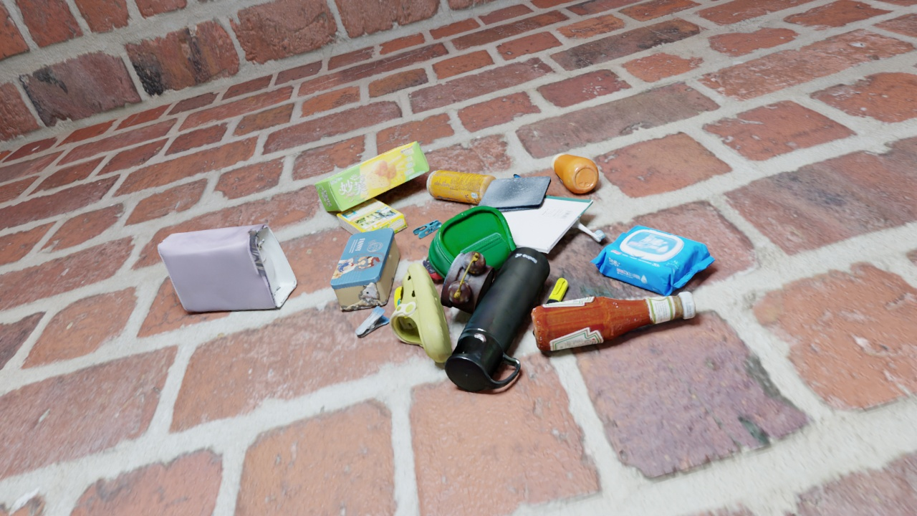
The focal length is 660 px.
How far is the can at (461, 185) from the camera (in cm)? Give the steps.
Edges: (426, 184), (486, 190)
Real span ≈ 12.0 cm
Apparent span = √((486 - 426)² + (190 - 184)²) = 60 px
Depth = focal length × real span / apparent span = 660 × 12.0 / 60 = 132.0 cm
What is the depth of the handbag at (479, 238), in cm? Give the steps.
Edges: (429, 247), (516, 246)
Real span ≈ 13.8 cm
Apparent span = √((516 - 429)² + (247 - 246)²) = 87 px
Depth = focal length × real span / apparent span = 660 × 13.8 / 87 = 104.7 cm
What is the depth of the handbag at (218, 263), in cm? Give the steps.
Edges: (168, 277), (289, 264)
Real span ≈ 21.3 cm
Apparent span = √((289 - 168)² + (277 - 264)²) = 122 px
Depth = focal length × real span / apparent span = 660 × 21.3 / 122 = 115.2 cm
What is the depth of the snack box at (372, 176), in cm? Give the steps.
Edges: (320, 201), (423, 153)
Real span ≈ 24.1 cm
Apparent span = √((423 - 320)² + (201 - 153)²) = 114 px
Depth = focal length × real span / apparent span = 660 × 24.1 / 114 = 139.5 cm
